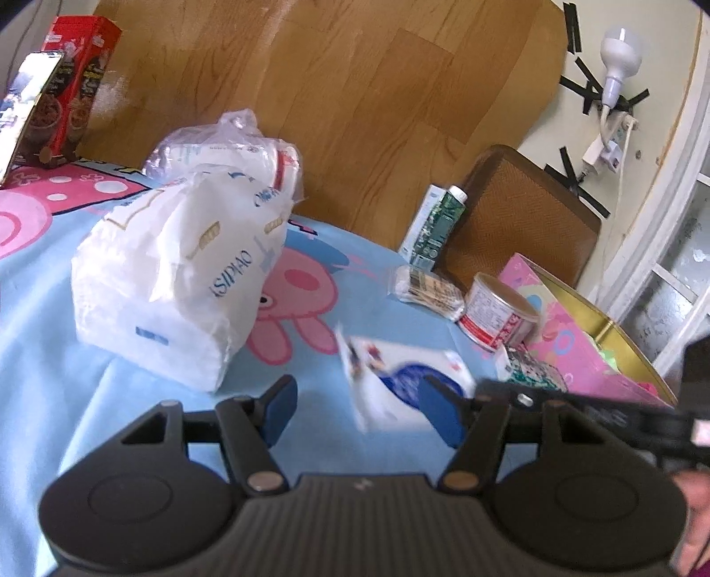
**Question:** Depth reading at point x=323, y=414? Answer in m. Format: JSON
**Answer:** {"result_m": 0.16}

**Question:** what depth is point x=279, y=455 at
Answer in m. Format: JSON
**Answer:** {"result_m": 0.13}

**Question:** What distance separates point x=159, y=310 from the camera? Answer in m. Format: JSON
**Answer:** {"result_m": 0.11}

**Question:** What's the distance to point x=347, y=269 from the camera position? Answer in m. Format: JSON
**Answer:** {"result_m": 0.33}

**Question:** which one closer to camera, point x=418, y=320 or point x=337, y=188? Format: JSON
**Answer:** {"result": "point x=418, y=320"}

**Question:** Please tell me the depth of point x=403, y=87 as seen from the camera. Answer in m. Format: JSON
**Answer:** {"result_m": 0.39}

